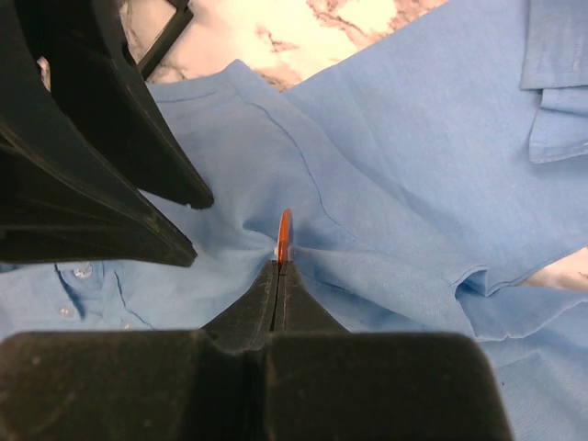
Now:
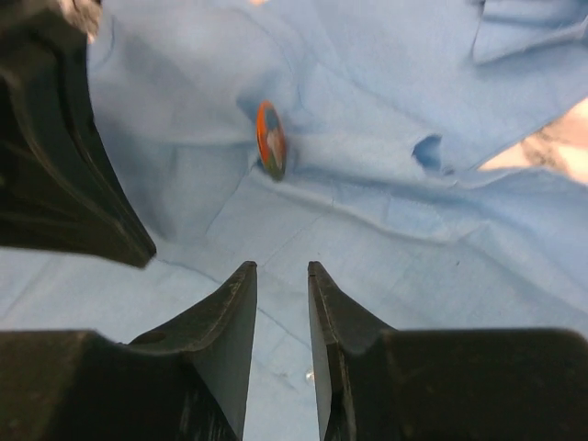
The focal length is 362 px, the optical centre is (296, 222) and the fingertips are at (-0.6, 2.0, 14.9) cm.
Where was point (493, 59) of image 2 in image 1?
[552, 160]
